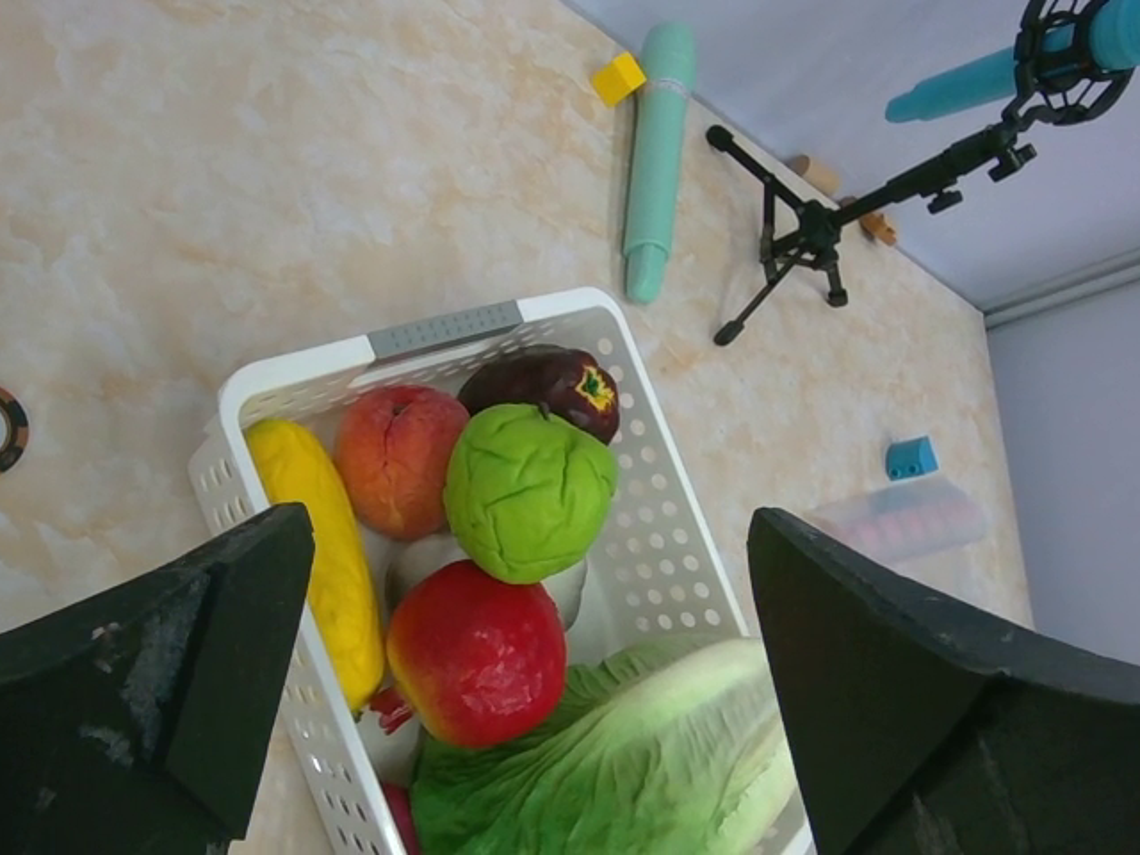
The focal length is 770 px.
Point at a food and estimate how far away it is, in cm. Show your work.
Location: (403, 423)
Opposite edges: (378, 529), (411, 385)
Size in pixels = sqrt((411 - 378)^2 + (529 - 385)^2) = 148 px
Actual size ≈ 6.4 cm
Distance from the camera = focal length * actual size / size in pixels = 770 * 6.4 / 148 = 33.3 cm
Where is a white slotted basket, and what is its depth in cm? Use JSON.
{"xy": [654, 586], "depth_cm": 41.4}
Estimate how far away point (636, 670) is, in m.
0.35
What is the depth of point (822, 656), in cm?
11.0
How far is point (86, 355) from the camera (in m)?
0.31
